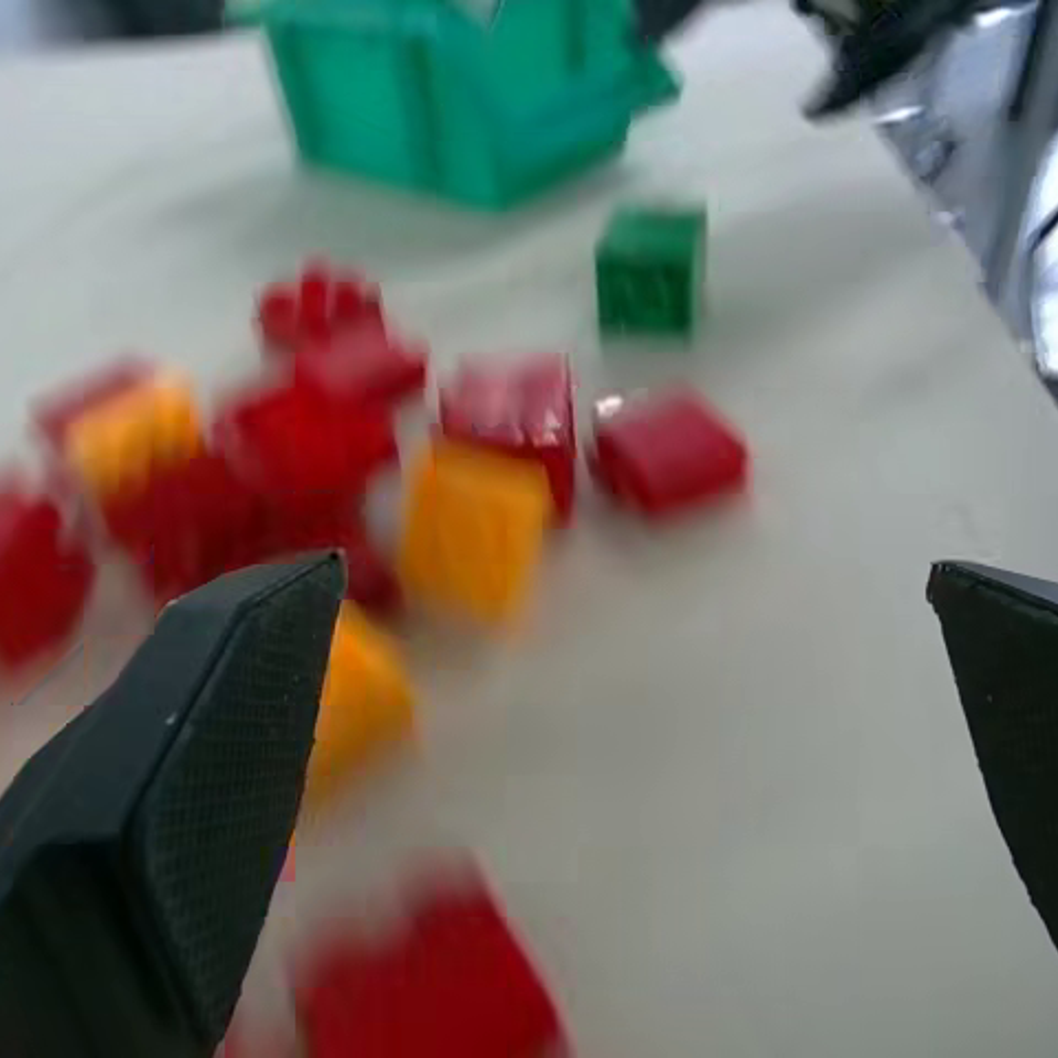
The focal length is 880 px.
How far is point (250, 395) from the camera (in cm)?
22.3
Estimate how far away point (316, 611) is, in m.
0.093
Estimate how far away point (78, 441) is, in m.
0.208
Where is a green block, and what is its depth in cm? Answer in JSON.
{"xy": [653, 243], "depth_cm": 28.1}
